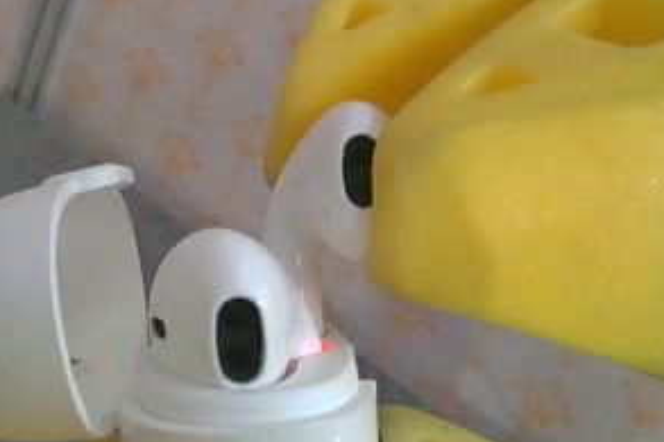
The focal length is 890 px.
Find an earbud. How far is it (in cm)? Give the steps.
Position in the image: (232, 325)
Opposite edges: (233, 232), (233, 386)
Span in pixels = 386 - 232 = 154 px
Real span: about 1.2 cm
Depth = focal length * real span / span in pixels = 890 * 1.2 / 154 = 6.9 cm
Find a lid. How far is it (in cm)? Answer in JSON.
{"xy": [30, 313], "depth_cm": 6.3}
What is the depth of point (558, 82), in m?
0.076
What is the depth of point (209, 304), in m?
0.066
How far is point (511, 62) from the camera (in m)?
0.081
